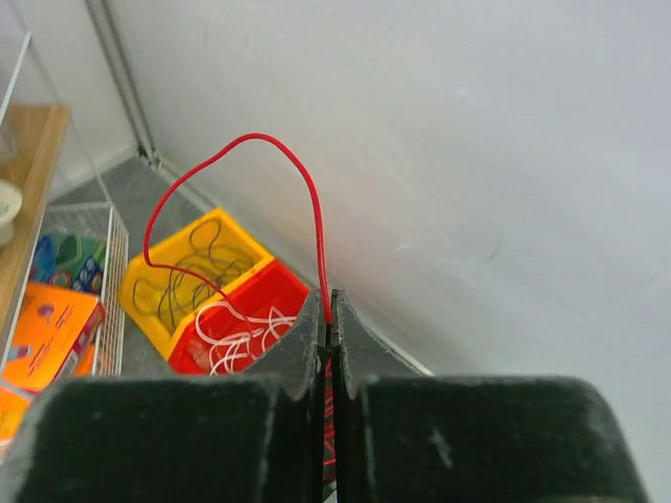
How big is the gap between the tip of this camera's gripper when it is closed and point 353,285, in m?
0.46

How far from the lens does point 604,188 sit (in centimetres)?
27.8

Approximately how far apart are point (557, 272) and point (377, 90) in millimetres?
220

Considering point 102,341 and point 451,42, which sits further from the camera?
point 102,341

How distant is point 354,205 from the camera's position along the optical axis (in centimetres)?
47.9

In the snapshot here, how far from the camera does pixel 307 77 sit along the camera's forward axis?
401 millimetres

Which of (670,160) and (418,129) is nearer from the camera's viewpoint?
(670,160)

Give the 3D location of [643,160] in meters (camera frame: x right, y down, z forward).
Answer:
(0.193, -0.057, 0.253)

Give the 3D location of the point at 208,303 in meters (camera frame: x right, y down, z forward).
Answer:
(-0.151, 0.062, 0.494)

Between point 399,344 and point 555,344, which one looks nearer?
point 555,344

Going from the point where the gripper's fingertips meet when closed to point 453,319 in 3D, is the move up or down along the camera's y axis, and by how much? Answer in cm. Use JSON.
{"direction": "down", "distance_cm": 6.2}

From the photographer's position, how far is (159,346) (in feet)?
1.66

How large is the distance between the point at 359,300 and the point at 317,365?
1.782 ft

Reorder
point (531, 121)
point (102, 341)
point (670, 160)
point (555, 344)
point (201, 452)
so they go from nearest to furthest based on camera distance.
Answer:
point (201, 452) < point (670, 160) < point (531, 121) < point (555, 344) < point (102, 341)

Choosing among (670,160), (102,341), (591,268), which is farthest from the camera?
(102,341)

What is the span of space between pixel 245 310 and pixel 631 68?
1.461 ft

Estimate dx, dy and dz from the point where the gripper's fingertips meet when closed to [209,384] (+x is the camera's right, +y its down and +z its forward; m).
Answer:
(-0.008, -0.007, -0.116)

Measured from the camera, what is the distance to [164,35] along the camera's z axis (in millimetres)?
522

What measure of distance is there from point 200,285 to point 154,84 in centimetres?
32.2

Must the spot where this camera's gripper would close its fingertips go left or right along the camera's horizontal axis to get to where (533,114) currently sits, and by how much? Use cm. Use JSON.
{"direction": "right", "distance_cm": 14.0}

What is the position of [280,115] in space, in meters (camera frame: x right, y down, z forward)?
(-0.061, -0.155, 0.466)

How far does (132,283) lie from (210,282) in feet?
0.32

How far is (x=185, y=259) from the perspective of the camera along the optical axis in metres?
0.56

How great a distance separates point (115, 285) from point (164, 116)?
295mm

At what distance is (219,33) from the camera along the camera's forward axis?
449 millimetres

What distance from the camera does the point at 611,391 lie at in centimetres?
39.1

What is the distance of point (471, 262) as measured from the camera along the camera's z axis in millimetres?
408
